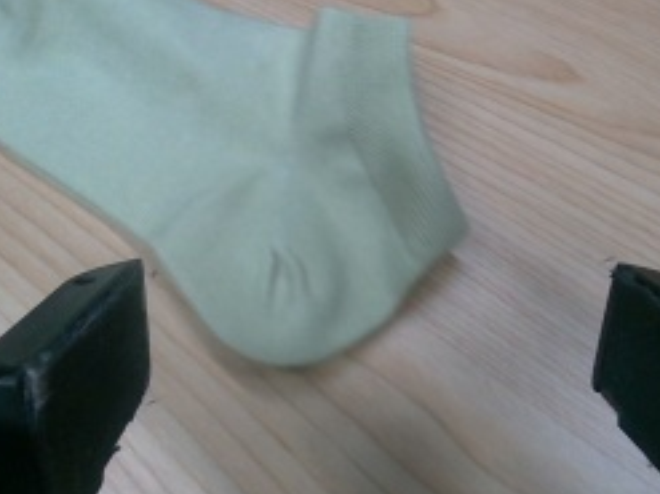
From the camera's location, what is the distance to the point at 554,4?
19.5 cm

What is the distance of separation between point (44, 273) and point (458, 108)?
0.429 ft

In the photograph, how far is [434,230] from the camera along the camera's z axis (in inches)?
5.96

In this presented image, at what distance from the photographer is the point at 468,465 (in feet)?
0.445

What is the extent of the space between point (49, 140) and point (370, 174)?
0.329 feet

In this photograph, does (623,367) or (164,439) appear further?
(164,439)

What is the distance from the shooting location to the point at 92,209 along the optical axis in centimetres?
17.0

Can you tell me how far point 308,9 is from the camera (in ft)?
0.652

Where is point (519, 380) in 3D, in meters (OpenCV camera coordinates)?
(0.047, 0.033, 0.144)

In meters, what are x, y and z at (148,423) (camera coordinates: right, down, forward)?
(-0.046, 0.044, 0.142)

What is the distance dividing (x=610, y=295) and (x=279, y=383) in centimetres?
8.2

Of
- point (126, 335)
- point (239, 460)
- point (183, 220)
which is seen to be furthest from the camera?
point (183, 220)

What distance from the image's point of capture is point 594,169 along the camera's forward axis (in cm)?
16.8

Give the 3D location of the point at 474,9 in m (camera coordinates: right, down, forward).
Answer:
(0.047, -0.078, 0.196)

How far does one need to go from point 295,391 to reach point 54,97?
12.2 centimetres

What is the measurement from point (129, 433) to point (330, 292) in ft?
0.201

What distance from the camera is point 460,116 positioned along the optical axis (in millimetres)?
178

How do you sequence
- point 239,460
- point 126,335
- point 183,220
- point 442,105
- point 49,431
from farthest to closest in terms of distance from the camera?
point 442,105 → point 183,220 → point 239,460 → point 126,335 → point 49,431

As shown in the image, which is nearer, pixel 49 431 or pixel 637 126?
pixel 49 431

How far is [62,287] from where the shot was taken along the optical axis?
84 millimetres

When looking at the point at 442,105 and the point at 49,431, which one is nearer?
the point at 49,431

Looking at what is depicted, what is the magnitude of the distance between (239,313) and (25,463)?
0.271ft

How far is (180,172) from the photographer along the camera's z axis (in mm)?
173
